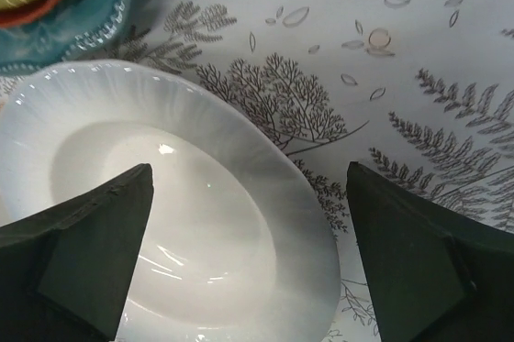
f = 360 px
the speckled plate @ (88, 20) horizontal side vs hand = Left
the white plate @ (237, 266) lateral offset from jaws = Left by 7 millimeters
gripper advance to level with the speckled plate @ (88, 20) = 41 millimeters
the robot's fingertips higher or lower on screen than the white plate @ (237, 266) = Higher
